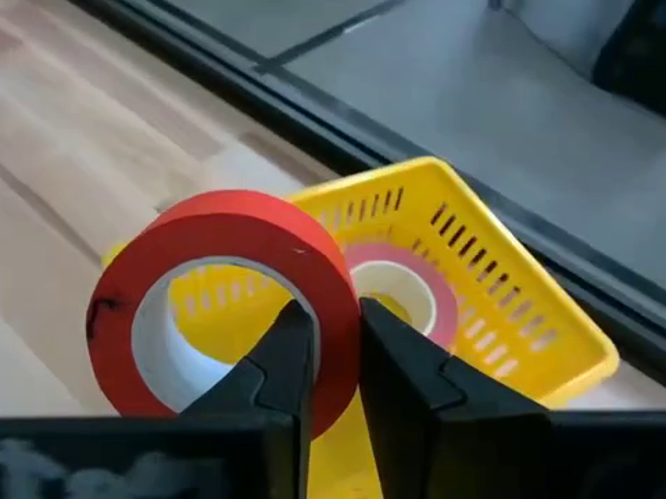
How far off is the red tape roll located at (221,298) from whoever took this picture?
The red tape roll located at (221,298) is at a depth of 7.9 in.
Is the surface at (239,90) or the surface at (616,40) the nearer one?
Out of the surface at (239,90) and the surface at (616,40), closest to the camera is the surface at (239,90).
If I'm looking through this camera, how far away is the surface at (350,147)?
The camera sees the surface at (350,147) at a depth of 10.8 in.
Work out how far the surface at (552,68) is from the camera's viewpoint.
The surface at (552,68) sits 89.2 in from the camera.
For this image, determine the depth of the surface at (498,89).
The scene depth at the surface at (498,89) is 81.4 in.
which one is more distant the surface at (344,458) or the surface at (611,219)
Ranking the surface at (344,458) and the surface at (611,219) by depth, the farther comes out as the surface at (611,219).
